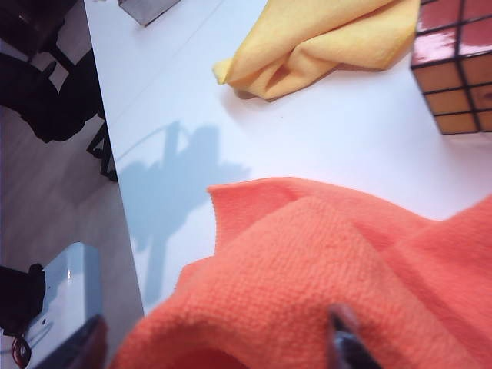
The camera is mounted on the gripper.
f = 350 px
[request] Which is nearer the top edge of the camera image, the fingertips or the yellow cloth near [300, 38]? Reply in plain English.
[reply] The yellow cloth near [300, 38] is nearer the top of the camera image than the fingertips.
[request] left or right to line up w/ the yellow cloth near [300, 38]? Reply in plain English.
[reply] The lateral correction needed for the yellow cloth is to the right.
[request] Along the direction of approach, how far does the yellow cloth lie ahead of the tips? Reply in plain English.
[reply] The forward offset of the yellow cloth from the gripper's fingertips along the gripper's axis is 21.7 centimetres.
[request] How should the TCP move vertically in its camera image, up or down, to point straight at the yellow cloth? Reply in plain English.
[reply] To be aimed dead at the yellow cloth, I should move in my camera view up.
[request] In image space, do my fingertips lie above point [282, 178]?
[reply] No.
